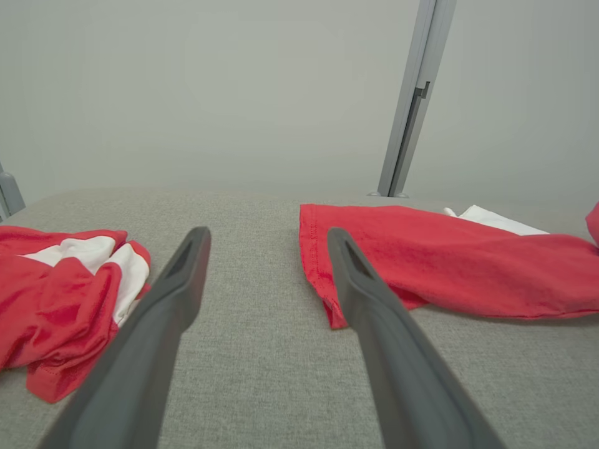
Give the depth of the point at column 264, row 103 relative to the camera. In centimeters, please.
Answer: 65.5
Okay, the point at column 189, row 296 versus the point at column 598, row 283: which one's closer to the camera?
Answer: point at column 189, row 296
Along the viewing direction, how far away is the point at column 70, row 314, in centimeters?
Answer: 20.3
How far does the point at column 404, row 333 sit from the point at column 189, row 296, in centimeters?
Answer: 5.2
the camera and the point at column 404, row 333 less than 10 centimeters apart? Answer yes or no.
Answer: Yes
